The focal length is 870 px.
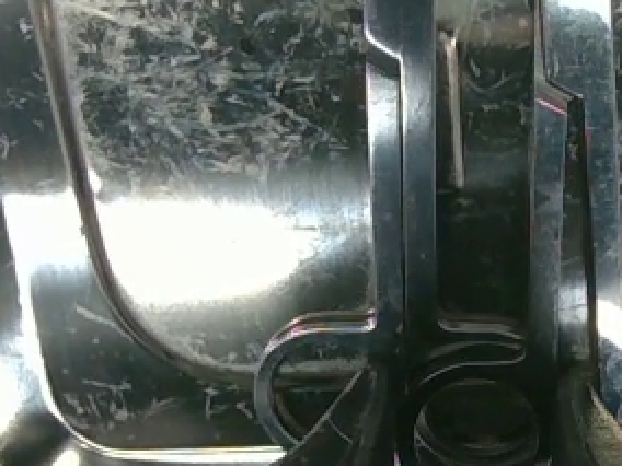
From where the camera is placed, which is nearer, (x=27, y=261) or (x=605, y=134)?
(x=605, y=134)

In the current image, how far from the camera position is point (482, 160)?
13.1 cm

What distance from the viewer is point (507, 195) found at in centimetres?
13.1

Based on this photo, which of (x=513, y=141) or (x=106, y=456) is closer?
(x=513, y=141)

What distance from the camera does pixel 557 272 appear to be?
131 mm

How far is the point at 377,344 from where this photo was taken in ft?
0.459

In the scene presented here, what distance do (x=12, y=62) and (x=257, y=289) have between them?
5.0 cm

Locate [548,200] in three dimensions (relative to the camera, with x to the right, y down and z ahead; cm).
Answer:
(3.6, -0.5, 12.8)

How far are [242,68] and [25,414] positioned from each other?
2.89 inches

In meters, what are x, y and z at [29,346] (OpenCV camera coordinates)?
(-0.047, 0.020, 0.156)

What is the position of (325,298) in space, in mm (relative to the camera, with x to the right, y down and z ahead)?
(3, 11, 143)

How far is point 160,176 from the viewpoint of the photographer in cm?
14.2

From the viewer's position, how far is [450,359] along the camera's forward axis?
0.451 ft

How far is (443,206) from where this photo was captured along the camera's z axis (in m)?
0.134

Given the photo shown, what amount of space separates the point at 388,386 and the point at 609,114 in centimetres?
5.4

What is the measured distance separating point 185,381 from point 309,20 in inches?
2.54

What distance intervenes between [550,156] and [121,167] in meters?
0.067

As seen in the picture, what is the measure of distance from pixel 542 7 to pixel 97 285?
84mm

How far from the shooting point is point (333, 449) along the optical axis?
106 mm

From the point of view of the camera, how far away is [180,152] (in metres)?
0.141
